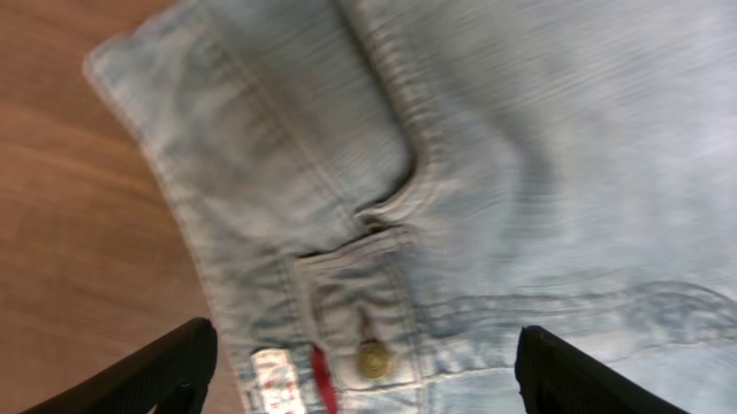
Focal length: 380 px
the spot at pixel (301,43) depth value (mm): 149
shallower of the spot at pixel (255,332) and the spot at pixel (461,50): spot at pixel (461,50)
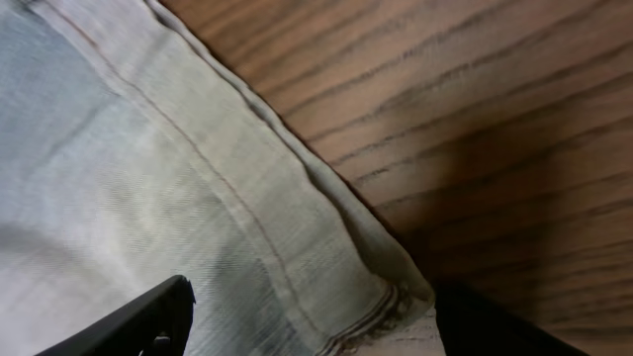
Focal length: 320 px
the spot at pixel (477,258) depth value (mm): 95
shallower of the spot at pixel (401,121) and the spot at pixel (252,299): spot at pixel (401,121)
